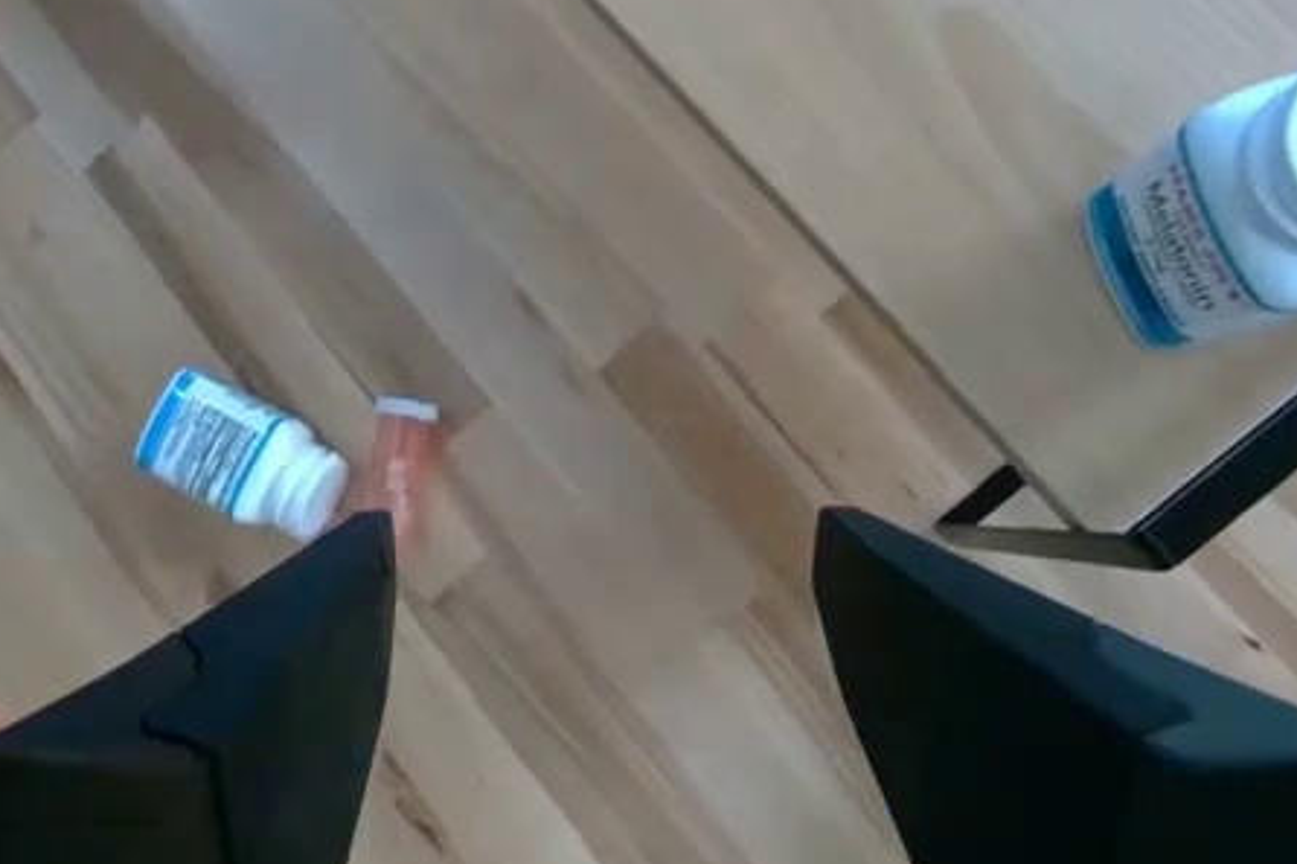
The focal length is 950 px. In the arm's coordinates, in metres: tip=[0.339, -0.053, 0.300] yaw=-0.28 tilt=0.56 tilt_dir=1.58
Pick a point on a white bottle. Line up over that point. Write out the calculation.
White bottle: pixel (237, 452)
Where the gripper would land: (684, 552)
Gap right in the image ≈ -0.186 m
Gap up in the image ≈ 0.042 m
Image right, in the arm's axes = (cos(yaw), sin(yaw)) = (cos(-0.28), sin(-0.28)) = (0.961, -0.276)
Image up, in the arm's axes = (-sin(yaw), cos(yaw)) = (0.276, 0.961)
Move = gap right × image right + gap up × image up = -0.186 × (0.961, -0.276) + 0.042 × (0.276, 0.961) = (-0.167, 0.092) m
Goal = tip + move = (0.339, -0.053) + (-0.167, 0.092) = (0.172, 0.039) m
Length of the move = √((-0.167)² + 0.092²) = 0.191 m
Lined up before moving (within 0.02 m)? 0.191 ≥ 0.02, so no
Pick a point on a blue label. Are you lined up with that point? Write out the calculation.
Blue label: pixel (1266, 193)
Where the gripper would land: (684, 552)
Gap right in the image ≈ 0.123 m
Gap up in the image ≈ 0.071 m
Image right, in the arm's axes = (cos(yaw), sin(yaw)) = (cos(-0.28), sin(-0.28)) = (0.961, -0.276)
Image up, in the arm's axes = (-sin(yaw), cos(yaw)) = (0.276, 0.961)
Move = gap right × image right + gap up × image up = 0.123 × (0.961, -0.276) + 0.071 × (0.276, 0.961) = (0.138, 0.034) m
Goal = tip + move = (0.339, -0.053) + (0.138, 0.034) = (0.477, -0.019) m
Length of the move = √(0.138² + 0.034²) = 0.142 m
Lined up (within 0.02 m)? 0.142 ≥ 0.02, so no
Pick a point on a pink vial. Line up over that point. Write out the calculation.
Pink vial: pixel (405, 455)
Where the gripper would land: (684, 552)
Gap right in the image ≈ -0.122 m
Gap up in the image ≈ 0.044 m
Image right, in the arm's axes = (cos(yaw), sin(yaw)) = (cos(-0.28), sin(-0.28)) = (0.961, -0.276)
Image up, in the arm's axes = (-sin(yaw), cos(yaw)) = (0.276, 0.961)
Move = gap right × image right + gap up × image up = -0.122 × (0.961, -0.276) + 0.044 × (0.276, 0.961) = (-0.105, 0.076) m
Goal = tip + move = (0.339, -0.053) + (-0.105, 0.076) = (0.234, 0.023) m
Length of the move = √((-0.105)² + 0.076²) = 0.130 m
Lined up before moving (within 0.02 m)? 0.130 ≥ 0.02, so no
